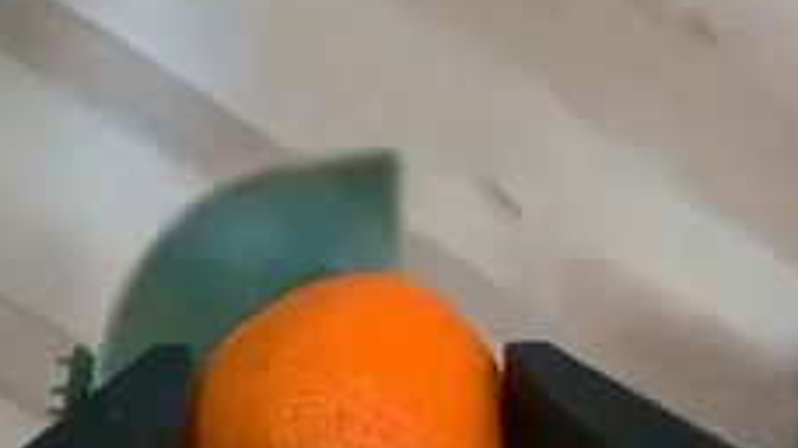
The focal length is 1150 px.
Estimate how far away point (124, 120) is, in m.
0.283
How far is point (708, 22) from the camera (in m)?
0.263
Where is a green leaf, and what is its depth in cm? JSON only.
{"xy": [295, 229], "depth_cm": 28.4}
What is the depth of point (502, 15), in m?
0.268
